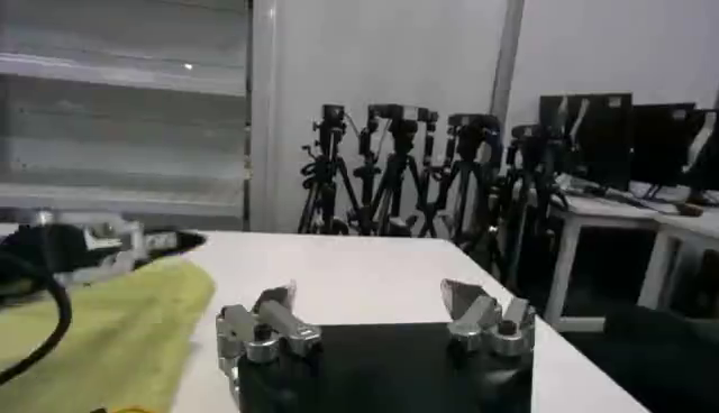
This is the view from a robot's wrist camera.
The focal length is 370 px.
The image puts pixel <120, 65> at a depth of 1.37 m.
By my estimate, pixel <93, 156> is 1.39 m from the camera.
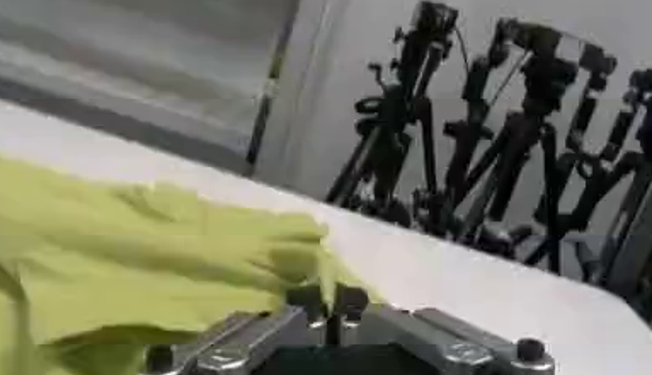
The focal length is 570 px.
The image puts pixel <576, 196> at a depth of 1.41 m.
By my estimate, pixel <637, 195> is 1.19 m from the camera.
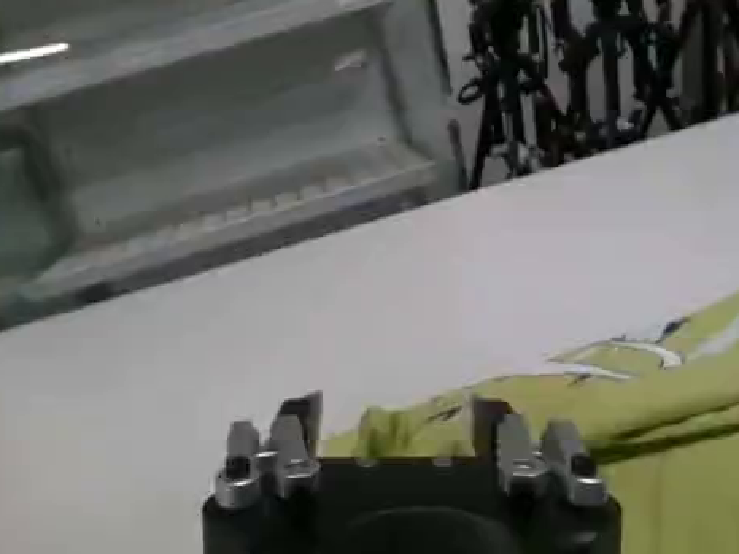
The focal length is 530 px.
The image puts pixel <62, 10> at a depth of 1.24 m.
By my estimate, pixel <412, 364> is 0.36 m from the camera.
